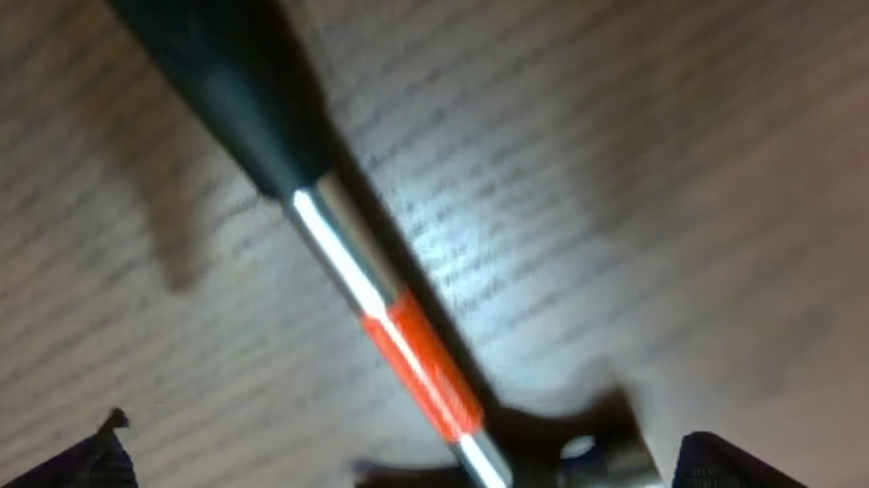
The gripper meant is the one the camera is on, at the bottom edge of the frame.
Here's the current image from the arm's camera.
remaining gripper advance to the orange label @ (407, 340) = 2.0 cm.
